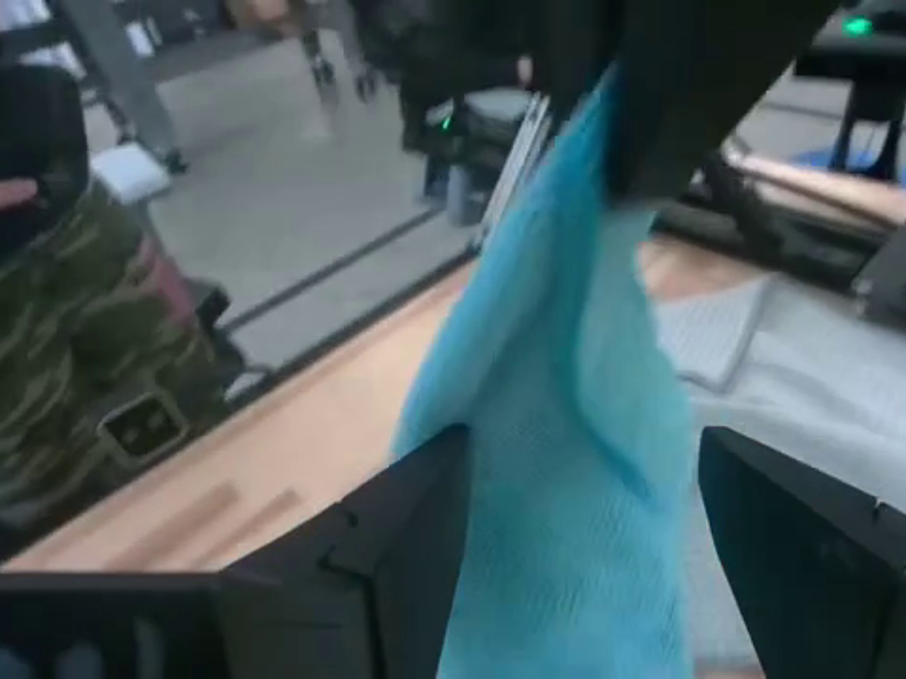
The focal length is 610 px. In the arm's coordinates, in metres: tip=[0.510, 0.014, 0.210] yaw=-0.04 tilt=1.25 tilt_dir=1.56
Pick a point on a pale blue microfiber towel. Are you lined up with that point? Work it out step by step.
Pale blue microfiber towel: pixel (548, 370)
Going straight down, the gripper lands at: (587, 447)
Gap right in the image ≈ -0.005 m
Gap up in the image ≈ 0.004 m
Image right, in the arm's axes = (cos(yaw), sin(yaw)) = (cos(-0.04), sin(-0.04)) = (0.999, -0.040)
Image up, in the arm's axes = (-sin(yaw), cos(yaw)) = (0.040, 0.999)
Move = gap right * image right + gap up * image up = -0.005 * (0.999, -0.040) + 0.004 * (0.040, 0.999) = (-0.005, 0.004) m
Goal = tip + move = (0.510, 0.014) + (-0.005, 0.004) = (0.505, 0.018) m
Distance to move = sqrt((-0.005)^2 + 0.004^2) = 0.006 m
Lined up (within 0.02 m)? 0.006 < 0.02, so yes
